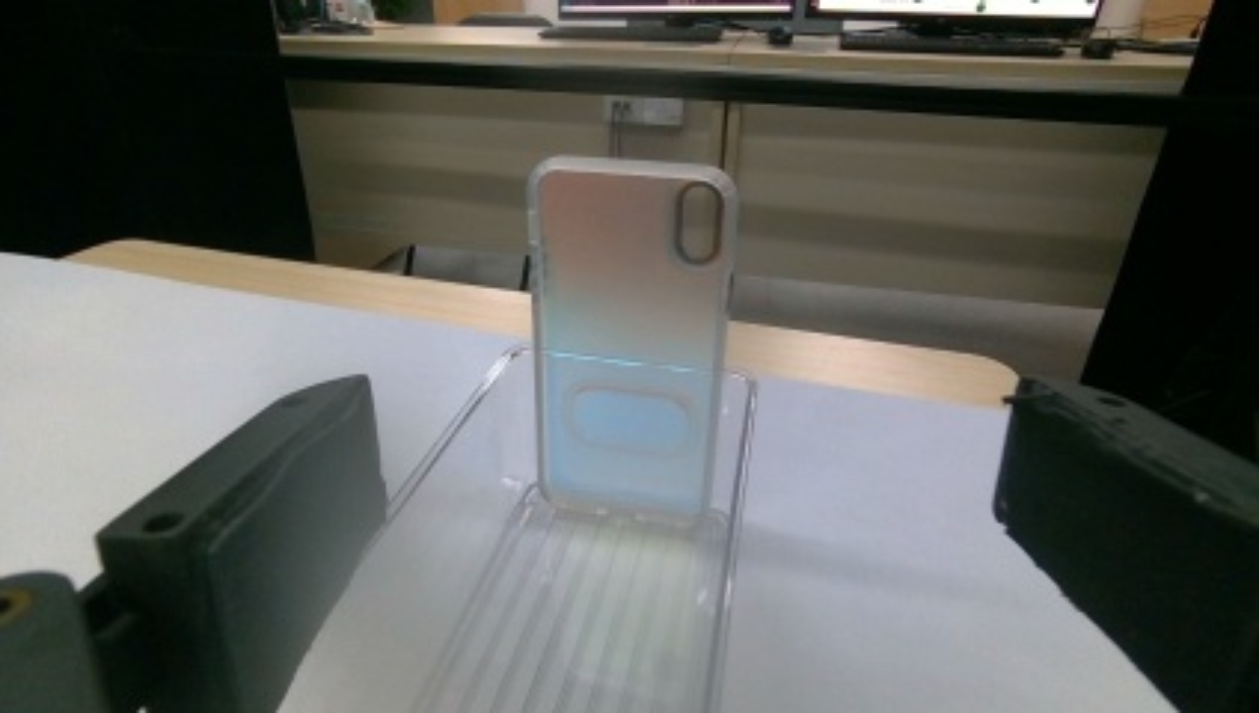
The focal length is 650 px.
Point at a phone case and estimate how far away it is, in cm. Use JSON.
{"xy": [630, 218], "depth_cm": 22.4}
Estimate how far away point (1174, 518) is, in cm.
6.6
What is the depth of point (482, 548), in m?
0.265
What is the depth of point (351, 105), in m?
1.495
